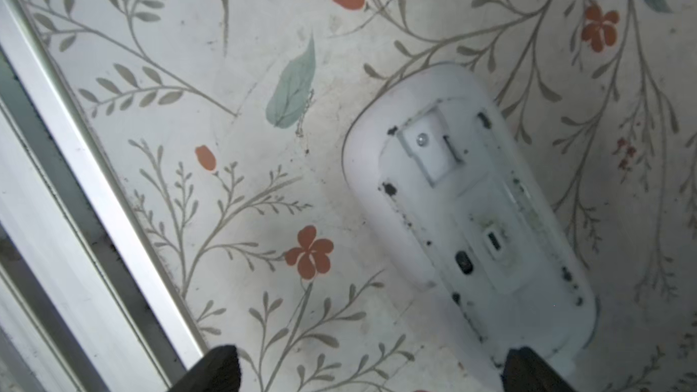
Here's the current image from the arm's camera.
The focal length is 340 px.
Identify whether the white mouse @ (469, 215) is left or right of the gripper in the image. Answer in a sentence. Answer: Relative to my fingers, the white mouse @ (469, 215) is on my right.
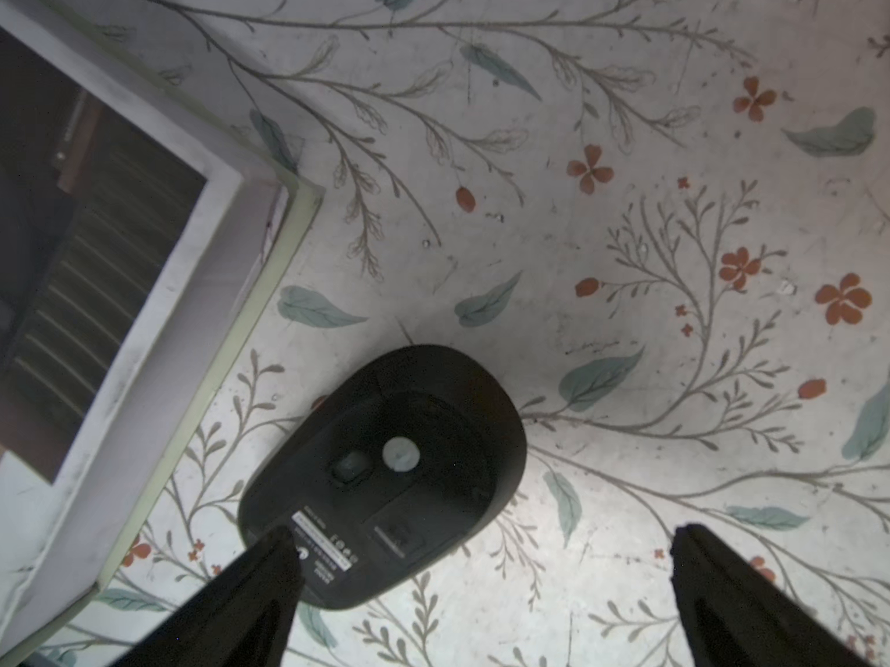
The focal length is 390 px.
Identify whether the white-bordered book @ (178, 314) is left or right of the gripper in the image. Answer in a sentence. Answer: Relative to my fingers, the white-bordered book @ (178, 314) is on my left.
